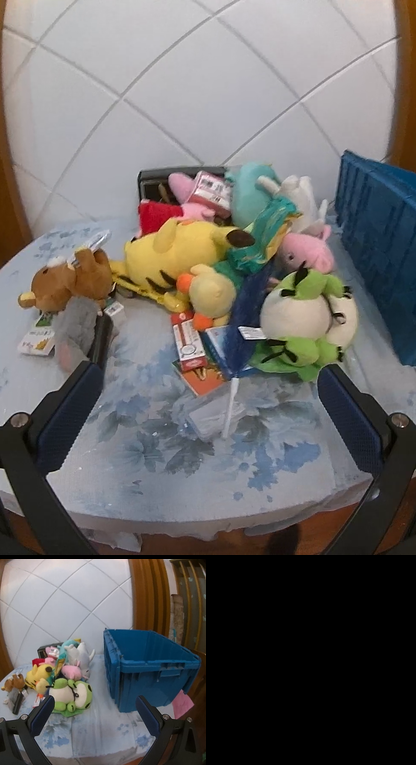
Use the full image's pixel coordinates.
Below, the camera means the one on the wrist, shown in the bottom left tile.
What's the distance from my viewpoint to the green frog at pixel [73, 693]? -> 38.6 centimeters
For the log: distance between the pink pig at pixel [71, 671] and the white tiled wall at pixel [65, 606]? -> 65.9 centimeters
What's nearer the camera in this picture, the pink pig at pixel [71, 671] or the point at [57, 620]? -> The pink pig at pixel [71, 671]
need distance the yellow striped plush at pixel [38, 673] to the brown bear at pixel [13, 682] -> 20.0 centimeters
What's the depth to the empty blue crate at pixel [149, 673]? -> 27.5 centimeters
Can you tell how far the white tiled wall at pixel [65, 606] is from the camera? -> 74.3 centimeters
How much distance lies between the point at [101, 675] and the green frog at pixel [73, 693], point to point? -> 31.6 centimeters
